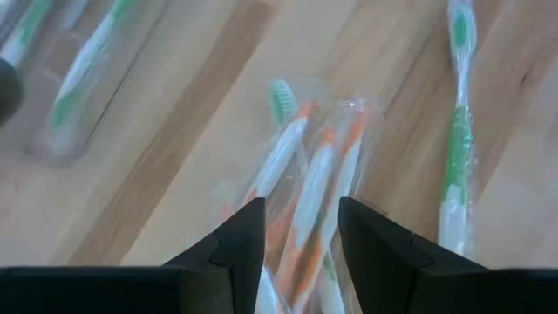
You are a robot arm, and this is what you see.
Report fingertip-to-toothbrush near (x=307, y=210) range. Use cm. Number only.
6.0
